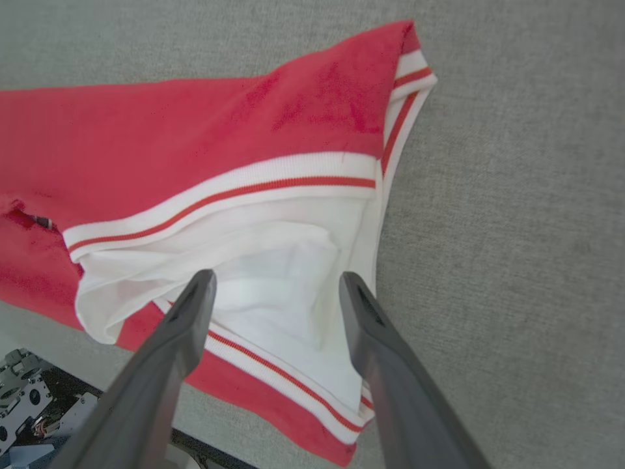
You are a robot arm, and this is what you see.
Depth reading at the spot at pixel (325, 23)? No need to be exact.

about 0.16m

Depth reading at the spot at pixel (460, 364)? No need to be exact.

about 0.14m

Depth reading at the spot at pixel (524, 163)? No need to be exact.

about 0.14m

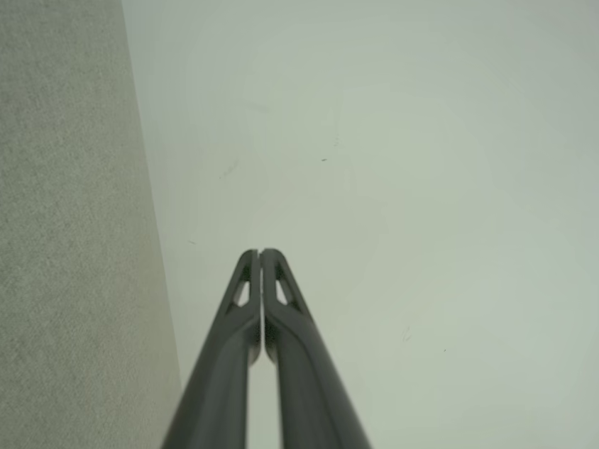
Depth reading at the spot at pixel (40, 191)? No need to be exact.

about 0.17m

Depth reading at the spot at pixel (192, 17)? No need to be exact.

about 0.43m

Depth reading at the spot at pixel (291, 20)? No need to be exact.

about 0.44m

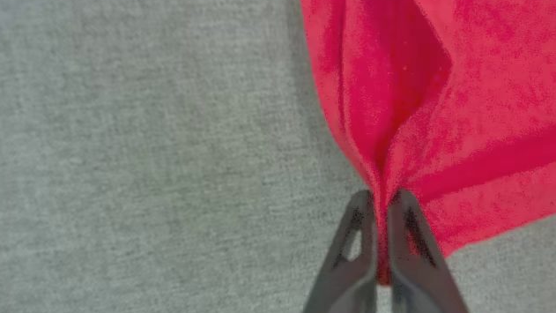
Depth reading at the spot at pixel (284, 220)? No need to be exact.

about 0.13m

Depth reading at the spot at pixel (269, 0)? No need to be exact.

about 0.12m

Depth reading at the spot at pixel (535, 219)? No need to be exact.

about 0.12m

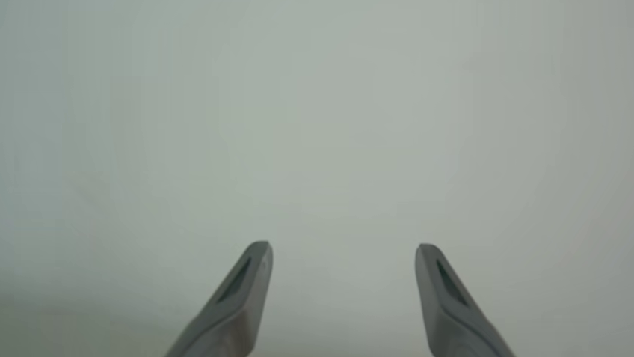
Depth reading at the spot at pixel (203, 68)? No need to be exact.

about 0.49m

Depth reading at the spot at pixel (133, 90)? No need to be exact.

about 0.50m

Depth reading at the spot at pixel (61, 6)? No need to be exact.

about 0.46m

